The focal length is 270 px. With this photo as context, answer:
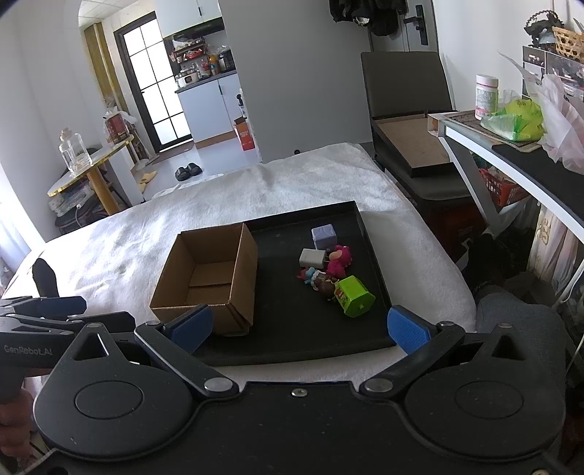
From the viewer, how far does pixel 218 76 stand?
7.367ft

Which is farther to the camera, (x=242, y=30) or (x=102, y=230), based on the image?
(x=242, y=30)

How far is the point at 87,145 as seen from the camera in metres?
1.376

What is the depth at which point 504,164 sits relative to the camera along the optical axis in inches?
11.16

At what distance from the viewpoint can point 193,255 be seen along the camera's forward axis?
523 millimetres

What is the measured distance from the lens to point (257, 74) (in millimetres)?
1411

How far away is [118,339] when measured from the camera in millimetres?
70

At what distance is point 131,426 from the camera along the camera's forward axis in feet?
0.120

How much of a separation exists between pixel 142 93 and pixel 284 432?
3.569m

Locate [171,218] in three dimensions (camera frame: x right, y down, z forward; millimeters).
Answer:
(-396, -68, 776)

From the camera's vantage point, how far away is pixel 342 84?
1.516 metres

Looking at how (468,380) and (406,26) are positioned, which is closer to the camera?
(468,380)

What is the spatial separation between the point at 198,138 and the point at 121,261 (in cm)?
236.0

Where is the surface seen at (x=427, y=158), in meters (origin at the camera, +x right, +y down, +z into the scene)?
(0.384, -0.244, 0.720)

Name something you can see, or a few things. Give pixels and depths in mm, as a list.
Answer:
- cluttered desk (518, 146): 285 mm
- white block (312, 258): 489 mm
- black tray (314, 339): 386 mm
- lilac cube (324, 235): 496 mm
- green box (353, 295): 383 mm
- empty cardboard box (208, 274): 516 mm

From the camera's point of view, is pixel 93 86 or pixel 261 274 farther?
pixel 93 86

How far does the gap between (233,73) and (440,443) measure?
286.3 centimetres

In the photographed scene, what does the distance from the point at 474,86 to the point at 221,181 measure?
97.0 cm
